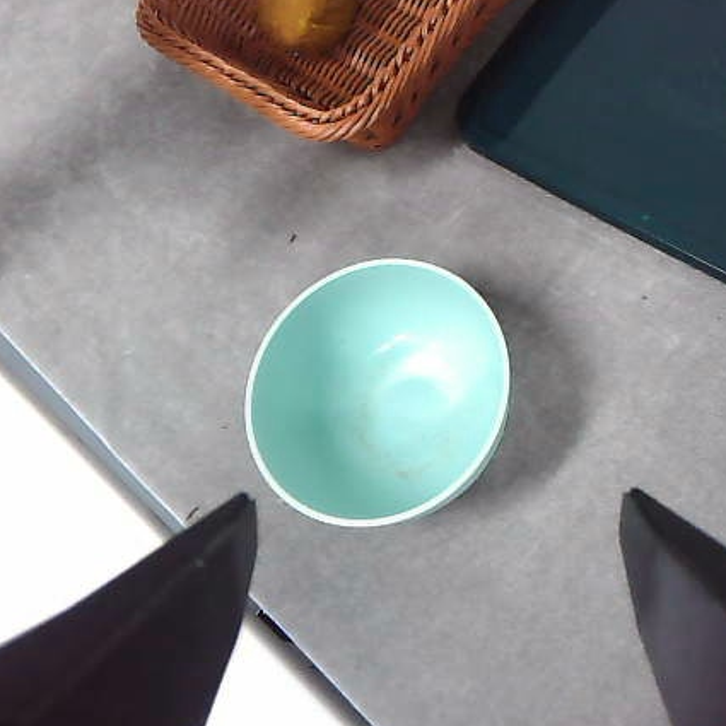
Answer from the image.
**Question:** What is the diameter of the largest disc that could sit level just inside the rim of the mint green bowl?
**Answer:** around 111 mm

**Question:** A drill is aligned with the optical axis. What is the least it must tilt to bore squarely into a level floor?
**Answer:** around 29 degrees

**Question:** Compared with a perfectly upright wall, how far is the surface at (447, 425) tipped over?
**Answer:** around 81 degrees

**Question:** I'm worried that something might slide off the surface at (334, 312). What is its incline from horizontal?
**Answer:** around 77 degrees

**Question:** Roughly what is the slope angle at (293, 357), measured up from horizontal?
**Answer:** around 78 degrees

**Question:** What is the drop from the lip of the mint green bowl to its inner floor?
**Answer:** around 57 mm

